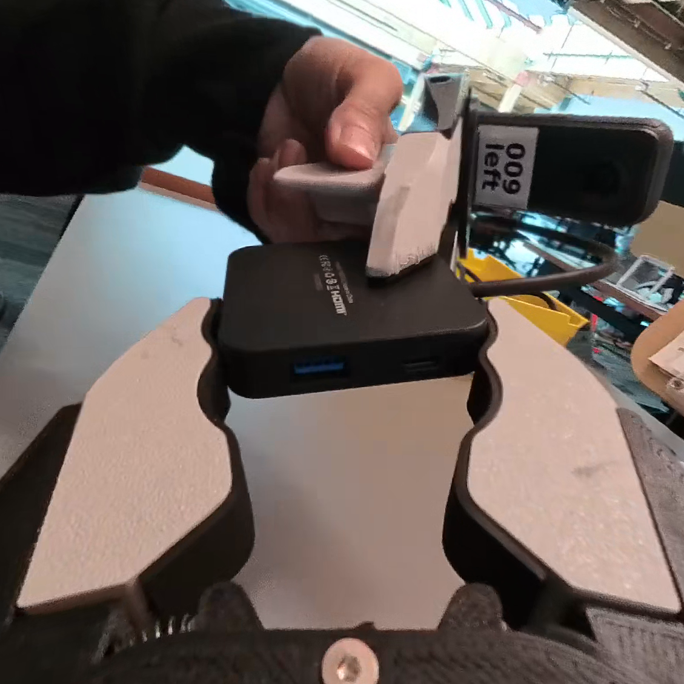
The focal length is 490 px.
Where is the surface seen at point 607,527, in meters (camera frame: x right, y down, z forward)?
(0.038, 0.026, 0.068)

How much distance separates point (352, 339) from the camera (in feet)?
0.34

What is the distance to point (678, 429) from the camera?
35.30 inches

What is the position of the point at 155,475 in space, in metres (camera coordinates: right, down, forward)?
(-0.029, 0.020, 0.077)

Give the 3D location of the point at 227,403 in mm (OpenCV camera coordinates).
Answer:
(-26, 14, 112)

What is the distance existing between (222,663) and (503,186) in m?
0.24

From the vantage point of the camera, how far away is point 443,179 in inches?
5.66

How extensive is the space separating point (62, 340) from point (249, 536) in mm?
313

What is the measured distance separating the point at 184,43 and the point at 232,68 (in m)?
0.03

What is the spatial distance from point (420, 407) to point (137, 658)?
409mm

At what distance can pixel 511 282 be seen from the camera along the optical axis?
0.456 ft

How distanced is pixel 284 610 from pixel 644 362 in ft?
1.42

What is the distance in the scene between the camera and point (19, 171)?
10.34 inches

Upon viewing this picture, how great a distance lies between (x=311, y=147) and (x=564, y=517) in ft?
0.63

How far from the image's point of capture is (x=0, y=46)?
8.89 inches

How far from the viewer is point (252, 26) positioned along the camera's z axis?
0.735 ft

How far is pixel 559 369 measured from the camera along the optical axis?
9.8cm

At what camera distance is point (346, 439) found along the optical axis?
360 mm
